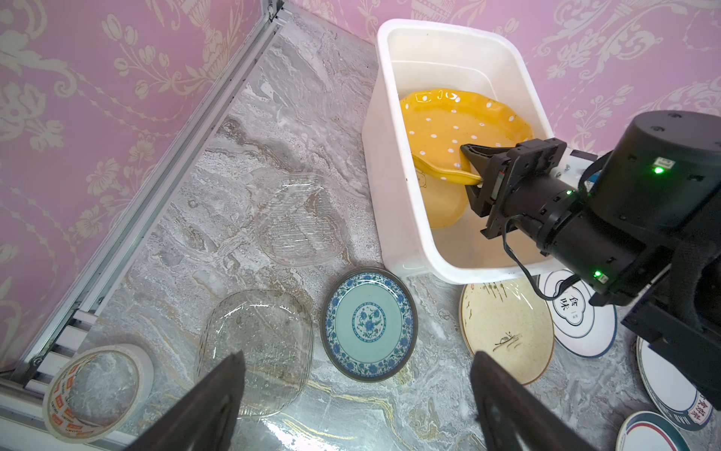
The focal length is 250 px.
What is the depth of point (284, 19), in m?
0.539
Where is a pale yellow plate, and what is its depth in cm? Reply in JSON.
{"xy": [507, 323], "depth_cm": 44.1}
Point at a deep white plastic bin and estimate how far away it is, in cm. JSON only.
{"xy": [432, 55], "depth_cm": 37.9}
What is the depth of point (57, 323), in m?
0.325
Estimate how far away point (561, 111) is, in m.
0.574
